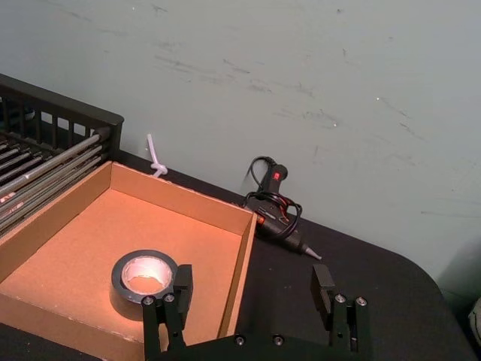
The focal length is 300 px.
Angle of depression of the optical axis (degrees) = 29 degrees
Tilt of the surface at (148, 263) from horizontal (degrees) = 84 degrees
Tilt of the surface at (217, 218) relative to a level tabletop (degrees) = 86 degrees
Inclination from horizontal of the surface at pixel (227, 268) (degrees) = 1 degree
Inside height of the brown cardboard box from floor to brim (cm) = 3.7 centimetres
